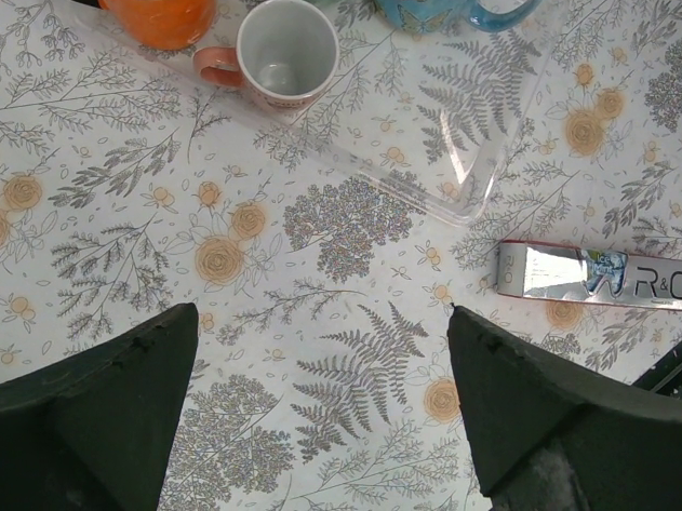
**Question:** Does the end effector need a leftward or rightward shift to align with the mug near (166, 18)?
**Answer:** left

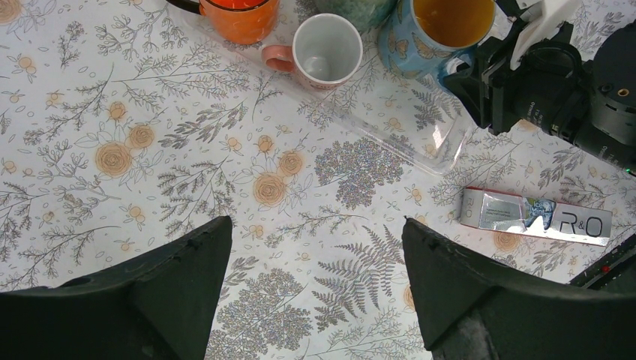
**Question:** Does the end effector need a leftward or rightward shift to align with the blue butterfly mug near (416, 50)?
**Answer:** right

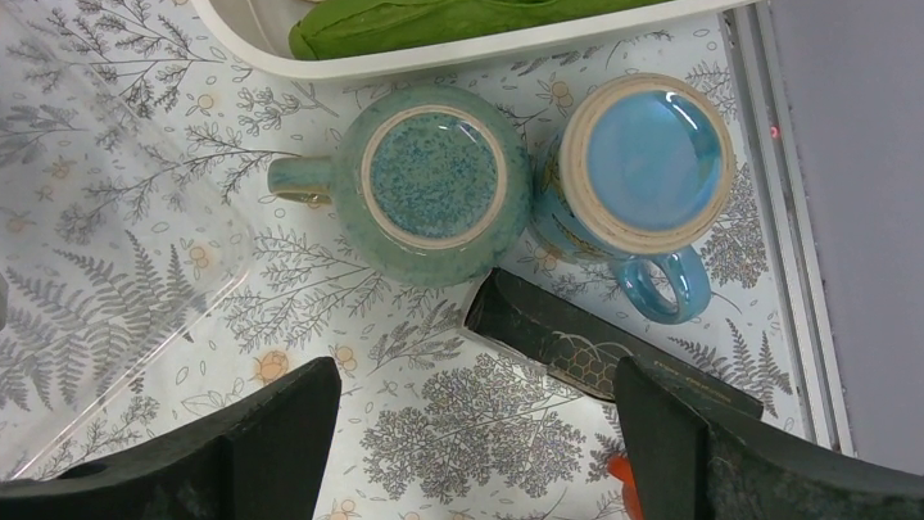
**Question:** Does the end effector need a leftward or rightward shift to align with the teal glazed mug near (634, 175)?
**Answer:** right

